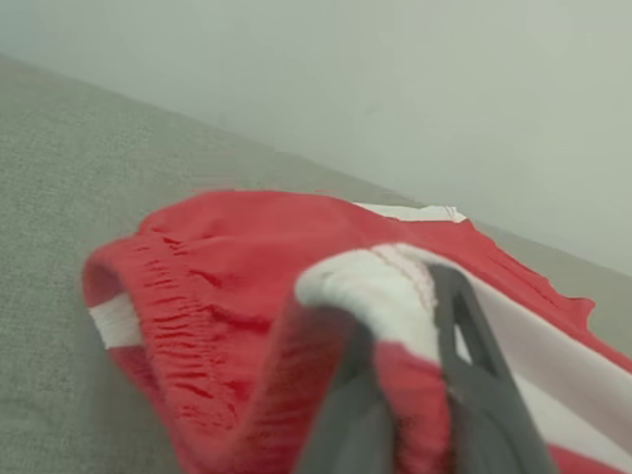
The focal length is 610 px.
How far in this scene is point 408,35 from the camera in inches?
22.69

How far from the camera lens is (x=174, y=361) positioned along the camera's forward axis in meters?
0.188

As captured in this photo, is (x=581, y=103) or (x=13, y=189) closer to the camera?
(x=13, y=189)

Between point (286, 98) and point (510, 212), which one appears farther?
point (510, 212)

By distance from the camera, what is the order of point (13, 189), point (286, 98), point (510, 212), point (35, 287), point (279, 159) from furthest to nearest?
point (510, 212) > point (286, 98) > point (279, 159) > point (13, 189) > point (35, 287)

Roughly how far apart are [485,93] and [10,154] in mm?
468

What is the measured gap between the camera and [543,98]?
24.73 inches

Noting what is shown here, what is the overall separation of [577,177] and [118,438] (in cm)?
63.6

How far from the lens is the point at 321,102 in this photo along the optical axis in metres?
0.604

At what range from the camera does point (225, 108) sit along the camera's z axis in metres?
0.596

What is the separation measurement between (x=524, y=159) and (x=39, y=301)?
567 millimetres

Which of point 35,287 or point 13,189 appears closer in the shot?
point 35,287

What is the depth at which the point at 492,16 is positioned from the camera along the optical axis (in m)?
0.574

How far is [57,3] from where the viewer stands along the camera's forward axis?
1.728 feet

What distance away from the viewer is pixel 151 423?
0.202 metres

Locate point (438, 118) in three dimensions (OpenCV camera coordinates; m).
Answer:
(0.129, -0.125, 0.628)

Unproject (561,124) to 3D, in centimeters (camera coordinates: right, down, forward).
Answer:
(27.2, -12.6, 64.7)

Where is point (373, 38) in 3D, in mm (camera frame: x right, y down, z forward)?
(55, -187, 574)

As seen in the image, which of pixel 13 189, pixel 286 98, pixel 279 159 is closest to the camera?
pixel 13 189

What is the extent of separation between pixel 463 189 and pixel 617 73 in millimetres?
206

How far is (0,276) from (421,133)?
0.483 meters

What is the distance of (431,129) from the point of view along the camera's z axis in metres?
0.634

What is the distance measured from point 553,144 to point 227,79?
1.179 ft
